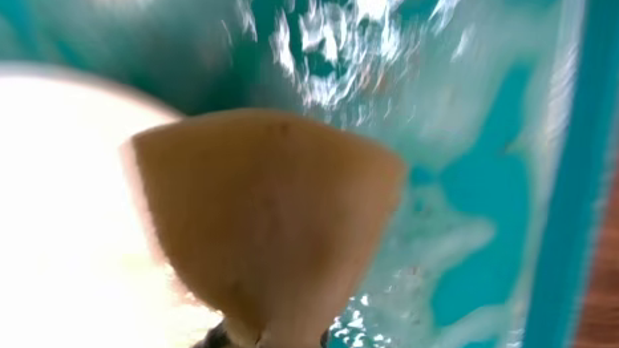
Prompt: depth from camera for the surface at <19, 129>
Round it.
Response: about 15 cm

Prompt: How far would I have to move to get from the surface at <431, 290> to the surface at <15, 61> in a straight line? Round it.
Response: about 18 cm

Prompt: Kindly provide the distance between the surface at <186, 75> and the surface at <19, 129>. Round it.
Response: about 7 cm

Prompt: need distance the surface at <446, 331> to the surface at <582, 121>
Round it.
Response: about 10 cm

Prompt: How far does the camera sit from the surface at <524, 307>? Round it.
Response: about 19 cm

